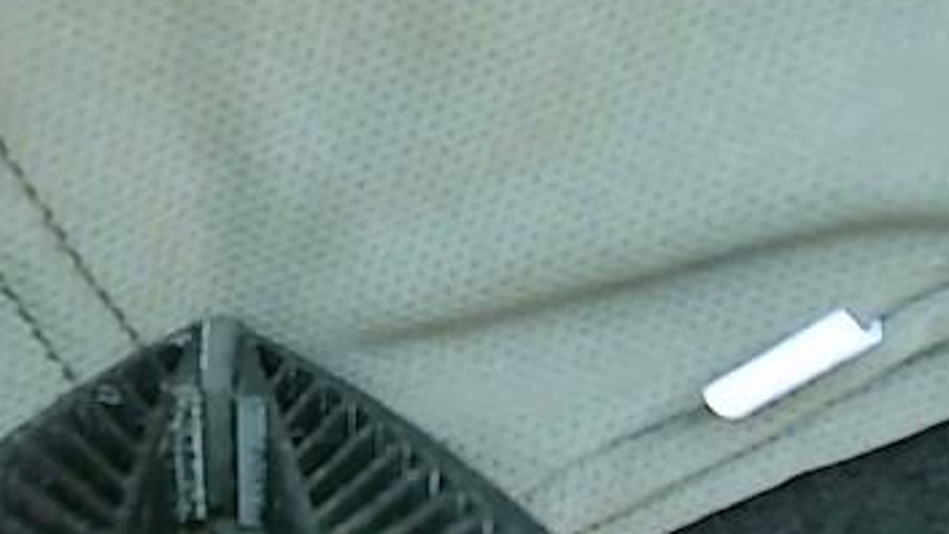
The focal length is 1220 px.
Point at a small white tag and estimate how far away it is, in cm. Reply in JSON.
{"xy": [793, 365], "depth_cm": 14.6}
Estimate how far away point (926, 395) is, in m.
0.151
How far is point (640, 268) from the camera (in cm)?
14.4
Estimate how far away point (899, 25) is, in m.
0.147
